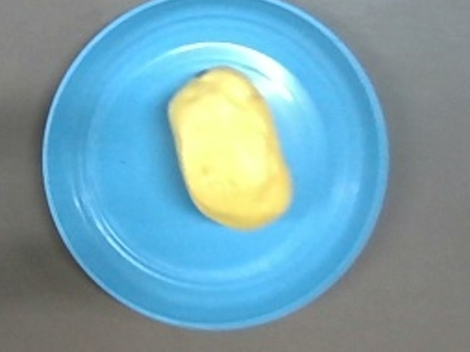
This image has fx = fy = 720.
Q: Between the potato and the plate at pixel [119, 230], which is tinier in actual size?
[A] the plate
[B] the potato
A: B
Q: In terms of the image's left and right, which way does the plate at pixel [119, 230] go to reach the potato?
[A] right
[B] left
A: A
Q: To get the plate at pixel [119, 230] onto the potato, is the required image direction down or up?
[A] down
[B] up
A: B
